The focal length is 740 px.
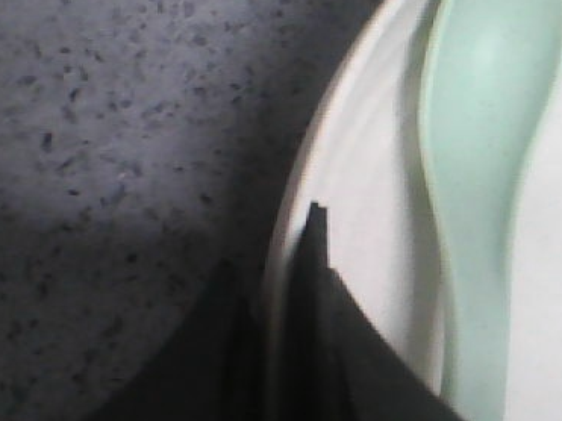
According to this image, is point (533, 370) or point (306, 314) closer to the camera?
point (306, 314)

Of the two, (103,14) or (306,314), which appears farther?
(103,14)

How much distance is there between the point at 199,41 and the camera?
15.2 centimetres

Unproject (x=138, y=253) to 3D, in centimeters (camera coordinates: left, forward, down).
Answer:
(2.7, 14.2, 0.8)

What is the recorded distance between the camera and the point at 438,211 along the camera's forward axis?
16.8 centimetres

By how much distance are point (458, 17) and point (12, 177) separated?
0.100 m

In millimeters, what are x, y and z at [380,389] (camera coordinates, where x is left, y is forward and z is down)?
(-11, 86, 20)

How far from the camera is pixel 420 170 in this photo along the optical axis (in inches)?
6.64

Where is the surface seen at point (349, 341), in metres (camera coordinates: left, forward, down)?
(-0.009, 0.098, 0.017)

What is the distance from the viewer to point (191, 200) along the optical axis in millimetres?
149

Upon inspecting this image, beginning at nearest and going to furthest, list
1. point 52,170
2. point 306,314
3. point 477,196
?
1. point 306,314
2. point 52,170
3. point 477,196

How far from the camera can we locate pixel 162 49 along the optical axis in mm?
148

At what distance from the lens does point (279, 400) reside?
11.6 centimetres

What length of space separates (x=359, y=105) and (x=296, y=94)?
0.64 inches

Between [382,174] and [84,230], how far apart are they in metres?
0.065

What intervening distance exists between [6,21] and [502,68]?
0.361ft

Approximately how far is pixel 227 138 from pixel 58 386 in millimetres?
57

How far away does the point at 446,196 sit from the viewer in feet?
0.554

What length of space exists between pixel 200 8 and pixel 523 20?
0.254 ft

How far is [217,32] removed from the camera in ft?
0.507

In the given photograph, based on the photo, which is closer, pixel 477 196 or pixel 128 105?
pixel 128 105

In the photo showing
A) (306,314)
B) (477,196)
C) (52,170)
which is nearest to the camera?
(306,314)

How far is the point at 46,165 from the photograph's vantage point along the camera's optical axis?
0.134 metres
